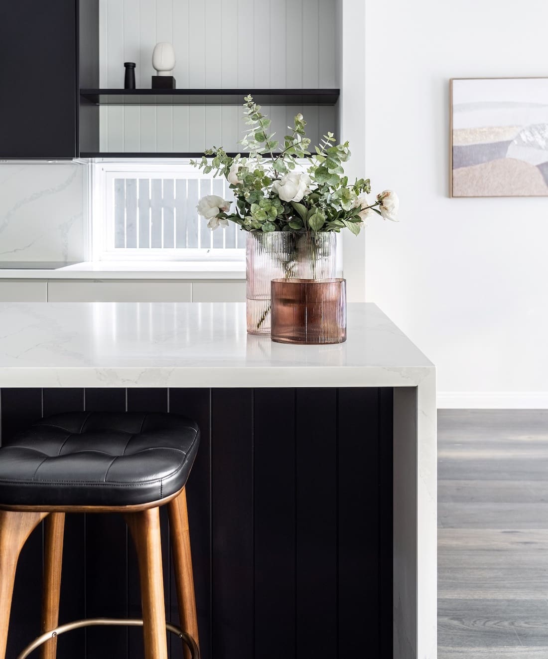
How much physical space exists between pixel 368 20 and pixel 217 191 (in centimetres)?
133

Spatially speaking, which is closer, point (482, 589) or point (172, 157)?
point (482, 589)

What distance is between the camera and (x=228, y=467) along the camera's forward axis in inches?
65.2

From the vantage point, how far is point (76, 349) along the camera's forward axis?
1.40 metres

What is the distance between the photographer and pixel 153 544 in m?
1.22

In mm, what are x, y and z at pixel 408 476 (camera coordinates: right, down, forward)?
(263, 286, 1372)

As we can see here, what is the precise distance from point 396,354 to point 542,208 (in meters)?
3.23

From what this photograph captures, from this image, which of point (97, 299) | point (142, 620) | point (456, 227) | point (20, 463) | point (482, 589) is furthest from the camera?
point (456, 227)

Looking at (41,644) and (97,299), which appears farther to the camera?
(97,299)

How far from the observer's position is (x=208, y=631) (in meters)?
1.67

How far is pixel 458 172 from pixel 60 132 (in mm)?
2250

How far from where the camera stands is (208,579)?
5.45 feet

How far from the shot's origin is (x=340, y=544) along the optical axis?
65.3 inches

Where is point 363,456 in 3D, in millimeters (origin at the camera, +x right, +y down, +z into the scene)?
(211, 298, 1646)

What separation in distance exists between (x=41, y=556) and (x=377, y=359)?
961 mm

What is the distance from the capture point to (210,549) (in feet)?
5.45

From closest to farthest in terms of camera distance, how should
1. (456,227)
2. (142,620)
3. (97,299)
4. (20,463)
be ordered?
(20,463), (142,620), (97,299), (456,227)

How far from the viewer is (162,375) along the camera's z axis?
4.05 feet

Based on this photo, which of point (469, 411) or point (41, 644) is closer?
point (41, 644)

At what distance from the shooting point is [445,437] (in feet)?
12.1

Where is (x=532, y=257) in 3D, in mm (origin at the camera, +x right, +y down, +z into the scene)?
(1554, -430, 4230)

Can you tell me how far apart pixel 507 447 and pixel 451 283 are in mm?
1150

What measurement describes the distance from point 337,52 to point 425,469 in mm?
3181
